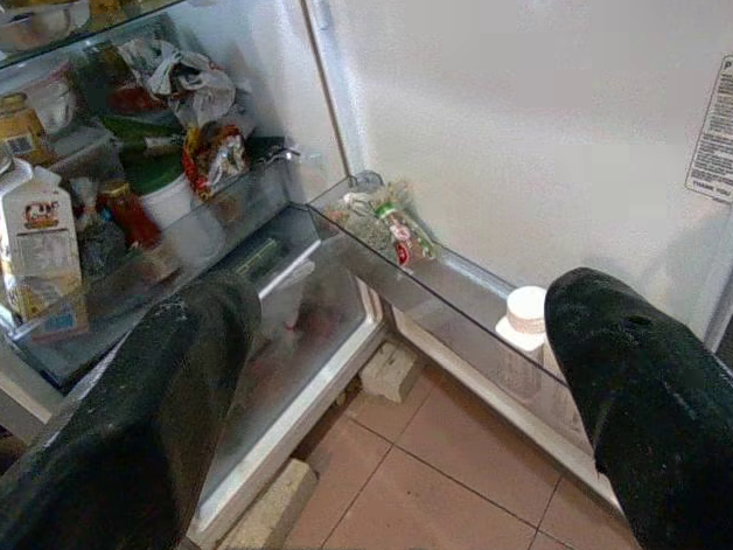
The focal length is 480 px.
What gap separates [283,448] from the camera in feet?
2.729

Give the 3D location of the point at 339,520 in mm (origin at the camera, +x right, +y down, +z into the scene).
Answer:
(-48, 423, 820)

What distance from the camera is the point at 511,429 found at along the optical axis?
2.887 ft

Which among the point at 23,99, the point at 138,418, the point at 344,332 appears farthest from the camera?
the point at 344,332

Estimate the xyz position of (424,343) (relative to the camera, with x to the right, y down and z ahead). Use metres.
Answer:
(0.113, 0.135, 0.935)

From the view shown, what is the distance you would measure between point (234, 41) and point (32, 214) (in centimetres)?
37.1

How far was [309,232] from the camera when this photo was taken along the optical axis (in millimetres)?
808

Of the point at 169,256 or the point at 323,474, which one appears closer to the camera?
the point at 169,256

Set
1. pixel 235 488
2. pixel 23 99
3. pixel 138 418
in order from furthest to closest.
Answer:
pixel 235 488
pixel 23 99
pixel 138 418

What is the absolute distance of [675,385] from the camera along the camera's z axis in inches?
2.49

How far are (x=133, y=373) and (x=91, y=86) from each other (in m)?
0.810

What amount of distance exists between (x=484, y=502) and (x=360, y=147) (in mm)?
619

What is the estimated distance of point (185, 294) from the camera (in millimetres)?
83

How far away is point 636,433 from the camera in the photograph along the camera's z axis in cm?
6.9

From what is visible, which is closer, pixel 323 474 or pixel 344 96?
pixel 344 96

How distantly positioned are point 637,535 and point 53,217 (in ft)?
2.165

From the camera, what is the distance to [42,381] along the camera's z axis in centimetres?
56.6

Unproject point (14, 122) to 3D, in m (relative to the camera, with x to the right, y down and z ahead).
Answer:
(-0.442, -0.192, 0.598)

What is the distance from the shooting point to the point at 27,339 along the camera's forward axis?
0.579m

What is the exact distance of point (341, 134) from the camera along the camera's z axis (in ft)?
2.269

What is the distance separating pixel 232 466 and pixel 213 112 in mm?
569

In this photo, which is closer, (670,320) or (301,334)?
(670,320)

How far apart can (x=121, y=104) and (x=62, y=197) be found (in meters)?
0.233
